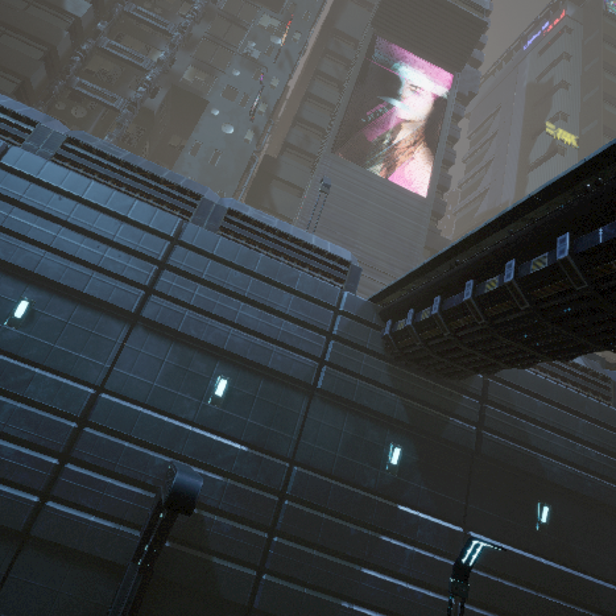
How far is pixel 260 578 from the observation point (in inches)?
470

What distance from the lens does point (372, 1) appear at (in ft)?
137

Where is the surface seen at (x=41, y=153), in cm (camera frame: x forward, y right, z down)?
(1312, -893, -517)

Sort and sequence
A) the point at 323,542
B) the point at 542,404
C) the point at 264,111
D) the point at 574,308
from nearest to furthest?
the point at 574,308 < the point at 323,542 < the point at 542,404 < the point at 264,111

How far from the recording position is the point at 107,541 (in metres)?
10.8

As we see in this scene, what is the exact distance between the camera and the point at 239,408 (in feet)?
42.5

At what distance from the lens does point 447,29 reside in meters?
36.4

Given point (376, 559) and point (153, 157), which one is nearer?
point (376, 559)

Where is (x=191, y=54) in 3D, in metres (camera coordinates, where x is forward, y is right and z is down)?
(30.72, -9.05, -19.65)

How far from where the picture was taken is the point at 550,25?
65909mm

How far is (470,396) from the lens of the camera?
15.8 metres

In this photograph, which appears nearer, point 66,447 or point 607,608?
point 66,447

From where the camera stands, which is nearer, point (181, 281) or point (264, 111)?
point (181, 281)

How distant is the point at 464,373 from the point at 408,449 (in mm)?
3080

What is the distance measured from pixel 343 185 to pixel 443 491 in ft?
71.3

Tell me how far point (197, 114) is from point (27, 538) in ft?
98.5

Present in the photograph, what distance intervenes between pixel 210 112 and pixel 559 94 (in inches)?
2000

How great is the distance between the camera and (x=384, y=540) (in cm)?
1319

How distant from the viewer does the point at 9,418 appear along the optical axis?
10.7 metres

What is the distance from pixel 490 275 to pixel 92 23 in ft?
103

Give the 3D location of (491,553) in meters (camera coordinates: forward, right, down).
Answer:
(14.22, 5.62, 7.56)

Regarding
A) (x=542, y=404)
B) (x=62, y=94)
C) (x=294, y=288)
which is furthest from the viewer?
(x=62, y=94)

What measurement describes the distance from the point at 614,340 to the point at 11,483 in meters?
14.5
